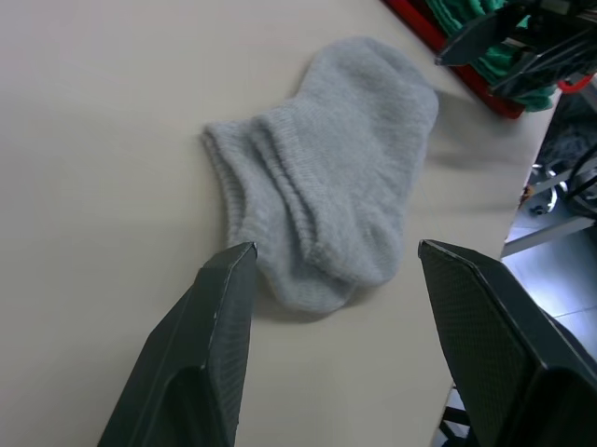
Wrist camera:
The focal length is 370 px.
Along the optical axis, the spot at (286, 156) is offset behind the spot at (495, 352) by 7.7 cm.
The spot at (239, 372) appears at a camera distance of 7.4 cm.
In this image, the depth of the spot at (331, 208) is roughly 13.9 cm.
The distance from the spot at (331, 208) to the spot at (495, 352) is 8.4 cm.
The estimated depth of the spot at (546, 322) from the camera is 5.9 cm.
